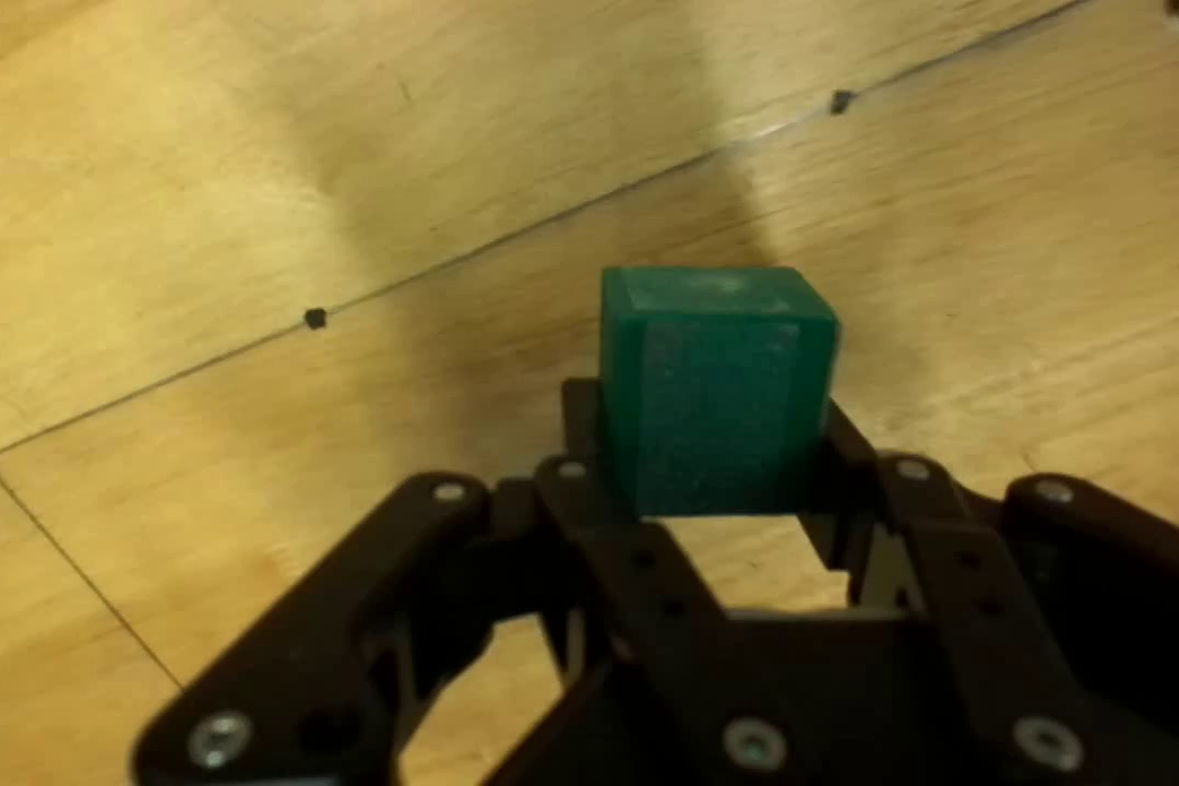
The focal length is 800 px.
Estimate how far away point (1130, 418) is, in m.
0.206
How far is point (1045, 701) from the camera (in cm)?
7.5
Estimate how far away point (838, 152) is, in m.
0.184
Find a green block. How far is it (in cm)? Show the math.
Pixel: (724, 405)
Edge pixels: (599, 391), (829, 391)
Apparent size = 829 - 599 = 230 px
Actual size ≈ 4.0 cm
Depth = focal length * actual size / apparent size = 800 * 4.0 / 230 = 13.9 cm
